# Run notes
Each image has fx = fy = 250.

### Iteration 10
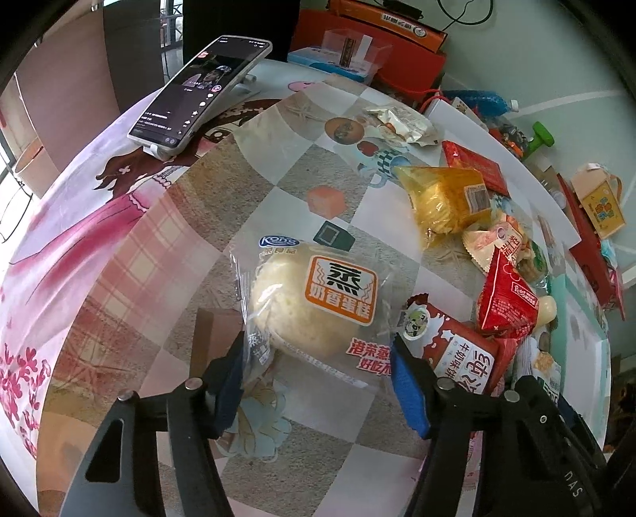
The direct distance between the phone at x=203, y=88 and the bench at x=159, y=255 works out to 6.6 in.
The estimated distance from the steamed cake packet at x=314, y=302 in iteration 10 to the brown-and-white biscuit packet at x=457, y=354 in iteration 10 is 3.3 in.

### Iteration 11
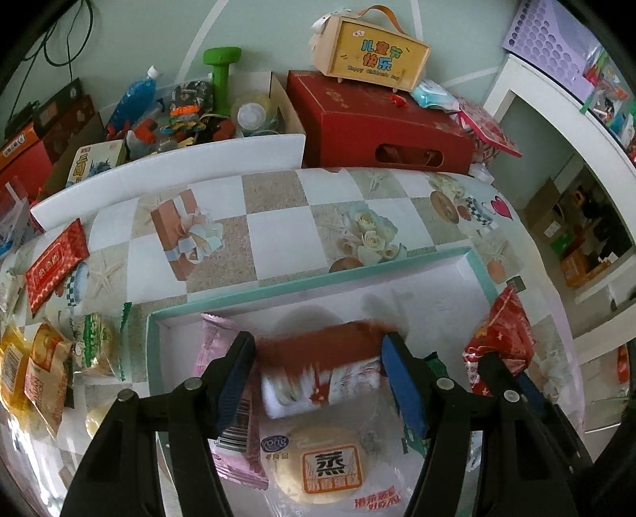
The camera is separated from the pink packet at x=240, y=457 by 4.0 in.
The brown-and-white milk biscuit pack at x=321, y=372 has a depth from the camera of 4.0 in.
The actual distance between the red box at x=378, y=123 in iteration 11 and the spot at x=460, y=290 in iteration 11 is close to 10.1 in.
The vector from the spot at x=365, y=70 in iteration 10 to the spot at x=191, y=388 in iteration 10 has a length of 18.3 in.
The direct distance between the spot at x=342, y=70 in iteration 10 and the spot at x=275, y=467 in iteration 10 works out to 18.4 in.
